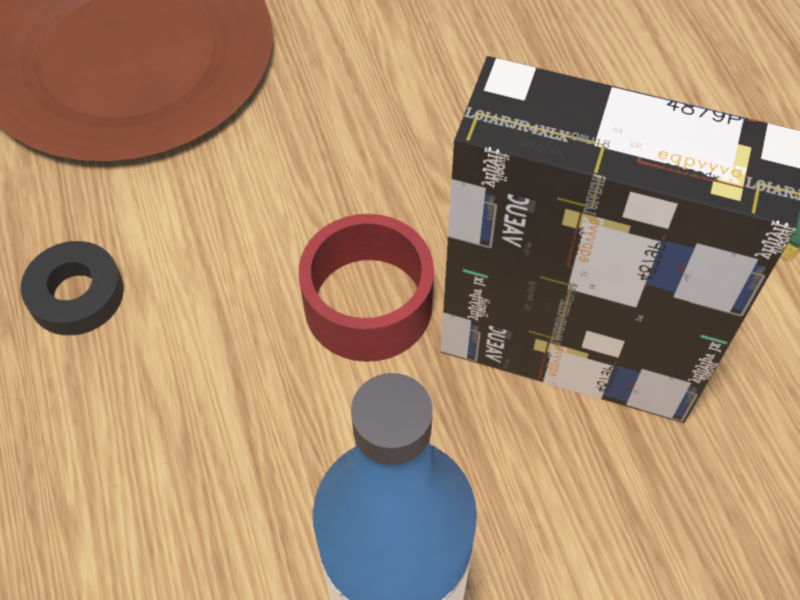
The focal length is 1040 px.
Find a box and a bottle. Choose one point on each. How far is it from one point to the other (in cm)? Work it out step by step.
Box: at (609, 234), depth ≈ 55.2 cm
Bottle: at (394, 503), depth ≈ 42.1 cm
Offset in the image plane ≈ 16.3 cm
Depth offset = 55.2 − 42.1 = 13.1 cm
Distance = √(offset in the image plane² + depth offset²) = √(16.3² + 13.1²) = 20.9 cm
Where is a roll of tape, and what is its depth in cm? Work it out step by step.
Pixel: (81, 307)
Opposite edges: (28, 310), (116, 266)
Size in the image = √((116 − 28)² + (310 − 266)²) = 98 px
Real size ≈ 6.8 cm
Distance = focal length × real size / size in the image = 1040 × 6.8 / 98 = 72.2 cm
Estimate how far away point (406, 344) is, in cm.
72.4
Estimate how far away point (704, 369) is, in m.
0.635
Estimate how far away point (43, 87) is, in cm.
85.0
